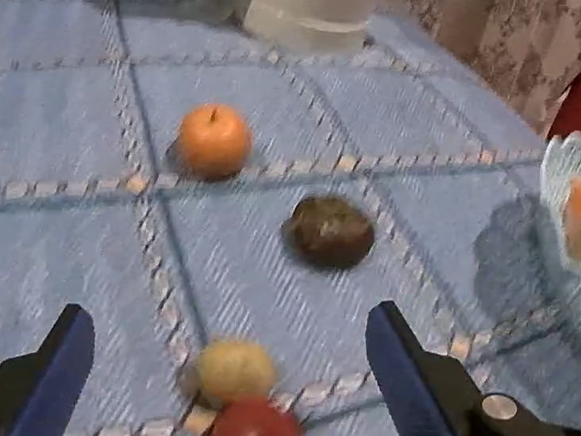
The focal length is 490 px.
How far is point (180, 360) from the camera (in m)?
0.18
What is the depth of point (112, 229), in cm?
22.7
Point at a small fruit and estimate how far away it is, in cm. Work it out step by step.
Location: (215, 140)
Edges: (177, 141), (252, 141)
Size in the image = 252 - 177 = 75 px
Physical size ≈ 3.9 cm
Distance from the camera = focal length × physical size / size in the image = 490 × 3.9 / 75 = 25.5 cm
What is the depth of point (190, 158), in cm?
25.6
